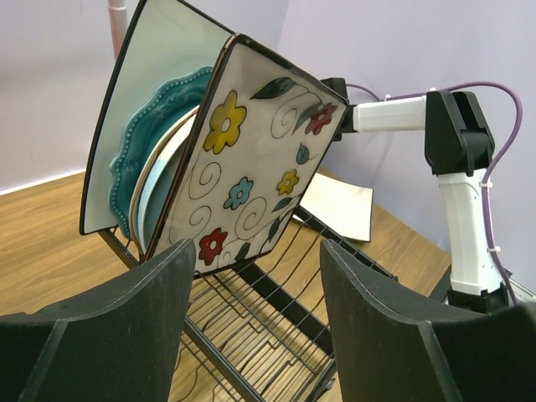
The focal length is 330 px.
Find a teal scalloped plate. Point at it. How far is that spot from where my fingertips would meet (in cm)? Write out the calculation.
Where the fingertips would meet: at (256, 246), depth ≈ 14.9 cm
Teal scalloped plate: at (173, 100), depth ≈ 27.8 cm
Forward = object depth - fingertip depth = 27.8 - 14.9 = 12.9 cm
Right of the fingertips ≈ -7.6 cm
Down from the fingertips ≈ -10.8 cm
Distance = √(forward² + right² + down²) = √(12.9² + (-7.6)² + (-10.8)²) = 18.5 cm
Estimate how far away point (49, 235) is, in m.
0.59
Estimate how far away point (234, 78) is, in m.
0.22
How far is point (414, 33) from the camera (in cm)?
72.5
